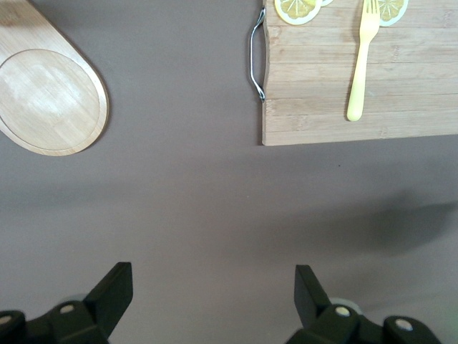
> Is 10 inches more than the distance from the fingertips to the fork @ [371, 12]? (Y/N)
N
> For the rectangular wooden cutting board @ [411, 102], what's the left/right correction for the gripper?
10.9 inches right
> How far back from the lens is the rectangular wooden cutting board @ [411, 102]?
16.1 inches
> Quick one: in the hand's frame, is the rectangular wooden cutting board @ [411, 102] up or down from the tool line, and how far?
5.9 inches up
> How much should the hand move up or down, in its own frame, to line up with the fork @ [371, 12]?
9.9 inches up
